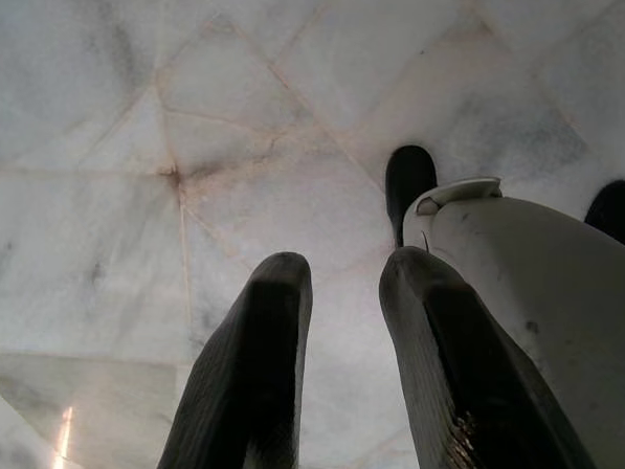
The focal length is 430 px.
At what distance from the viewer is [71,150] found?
2.236 ft

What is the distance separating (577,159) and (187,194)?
575mm

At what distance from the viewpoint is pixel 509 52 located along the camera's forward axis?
1.907ft

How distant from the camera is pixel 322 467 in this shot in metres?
0.722

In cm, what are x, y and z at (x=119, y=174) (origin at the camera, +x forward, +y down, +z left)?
(67.9, -9.6, 30.7)

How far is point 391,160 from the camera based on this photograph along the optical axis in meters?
0.619

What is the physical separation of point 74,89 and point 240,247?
35.4 centimetres

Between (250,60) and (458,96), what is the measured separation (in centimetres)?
30.2

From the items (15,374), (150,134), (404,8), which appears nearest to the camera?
(404,8)

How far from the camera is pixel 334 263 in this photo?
2.163ft

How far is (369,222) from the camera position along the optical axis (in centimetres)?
64.2

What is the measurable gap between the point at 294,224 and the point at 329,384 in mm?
269

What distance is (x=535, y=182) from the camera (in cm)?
60.5

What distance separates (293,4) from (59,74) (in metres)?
0.378

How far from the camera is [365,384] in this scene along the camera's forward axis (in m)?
0.686

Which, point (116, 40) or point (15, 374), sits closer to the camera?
point (116, 40)

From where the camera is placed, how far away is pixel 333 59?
23.95 inches

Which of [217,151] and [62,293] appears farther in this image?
[62,293]

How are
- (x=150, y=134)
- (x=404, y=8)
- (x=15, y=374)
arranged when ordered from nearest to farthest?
(x=404, y=8) → (x=150, y=134) → (x=15, y=374)

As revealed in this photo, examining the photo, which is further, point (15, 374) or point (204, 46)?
point (15, 374)

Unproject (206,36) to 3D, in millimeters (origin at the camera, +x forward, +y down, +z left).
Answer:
(624, -290, 155)

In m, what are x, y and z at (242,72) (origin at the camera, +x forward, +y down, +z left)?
(0.626, -0.237, 0.103)

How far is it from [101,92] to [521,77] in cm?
62.0
